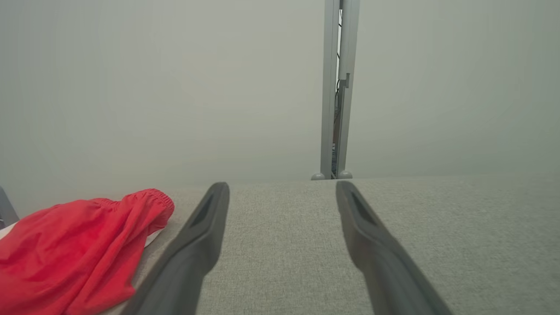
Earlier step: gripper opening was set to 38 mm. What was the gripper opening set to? 38 mm
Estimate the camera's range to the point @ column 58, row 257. Roughly 24.0 cm.
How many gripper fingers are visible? Two
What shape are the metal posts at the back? Long, narrow and straight
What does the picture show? Two dark gripper fingers reach over a grey surface with a crumpled red cloth on the left and pale panels with metal posts behind.
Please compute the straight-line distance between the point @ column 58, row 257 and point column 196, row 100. Just about 47.5 cm.
